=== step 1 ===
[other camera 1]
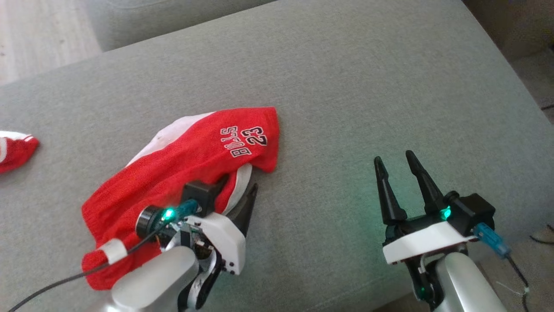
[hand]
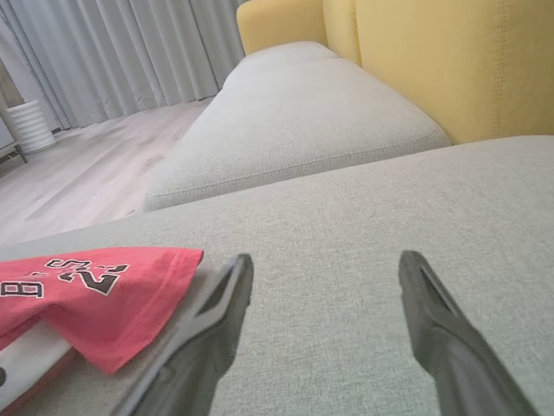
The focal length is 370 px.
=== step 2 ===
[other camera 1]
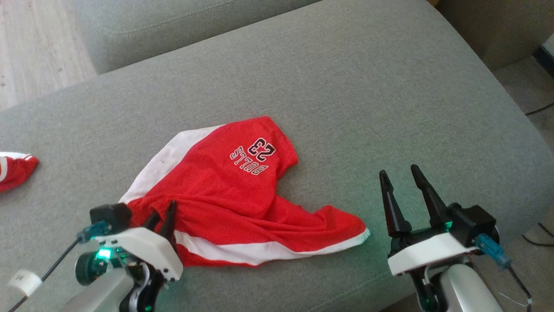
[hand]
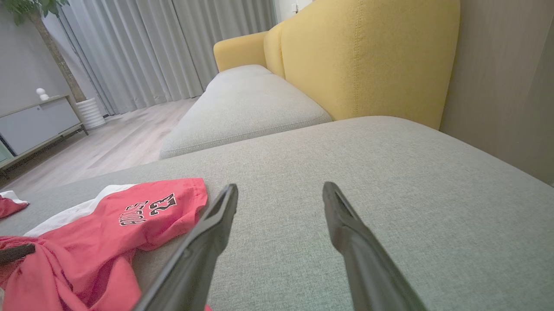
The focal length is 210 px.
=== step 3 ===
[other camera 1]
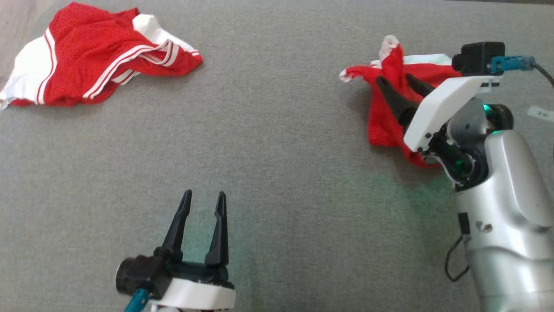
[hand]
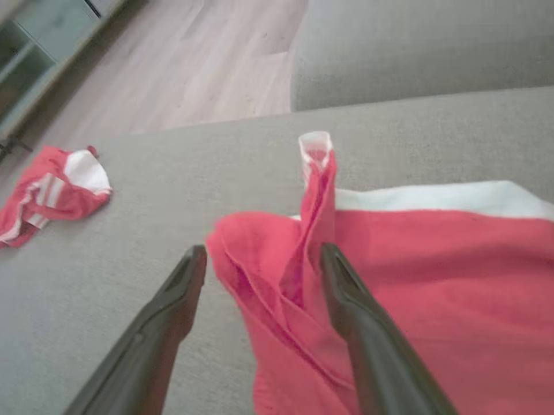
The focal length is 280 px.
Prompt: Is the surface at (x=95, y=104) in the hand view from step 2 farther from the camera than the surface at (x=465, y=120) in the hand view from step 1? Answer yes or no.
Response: yes

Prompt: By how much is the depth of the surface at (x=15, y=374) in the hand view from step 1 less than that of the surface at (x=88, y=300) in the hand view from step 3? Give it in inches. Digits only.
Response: 1.4

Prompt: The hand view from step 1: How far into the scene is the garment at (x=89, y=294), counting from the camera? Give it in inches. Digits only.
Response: 8.9

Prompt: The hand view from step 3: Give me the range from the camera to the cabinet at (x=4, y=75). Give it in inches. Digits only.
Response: 59.7

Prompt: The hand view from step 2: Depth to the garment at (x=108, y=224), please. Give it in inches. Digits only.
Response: 8.8

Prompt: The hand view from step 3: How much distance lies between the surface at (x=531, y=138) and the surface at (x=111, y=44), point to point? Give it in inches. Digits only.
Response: 101.2

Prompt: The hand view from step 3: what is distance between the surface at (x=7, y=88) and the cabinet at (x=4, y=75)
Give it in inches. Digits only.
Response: 3.1

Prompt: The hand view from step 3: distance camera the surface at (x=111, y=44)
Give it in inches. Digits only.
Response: 80.7

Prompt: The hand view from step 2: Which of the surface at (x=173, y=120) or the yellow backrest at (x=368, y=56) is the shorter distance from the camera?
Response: yellow backrest at (x=368, y=56)

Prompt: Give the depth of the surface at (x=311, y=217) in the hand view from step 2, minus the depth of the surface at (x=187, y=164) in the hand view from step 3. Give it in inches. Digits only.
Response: -3.0

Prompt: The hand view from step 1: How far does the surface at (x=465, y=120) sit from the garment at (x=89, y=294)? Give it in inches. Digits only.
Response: 23.6

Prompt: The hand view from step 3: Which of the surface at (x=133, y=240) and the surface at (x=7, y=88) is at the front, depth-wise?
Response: surface at (x=133, y=240)

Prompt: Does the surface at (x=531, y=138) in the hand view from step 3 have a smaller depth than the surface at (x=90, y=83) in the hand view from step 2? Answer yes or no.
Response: yes

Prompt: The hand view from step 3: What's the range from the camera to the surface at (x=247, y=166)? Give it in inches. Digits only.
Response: 10.6

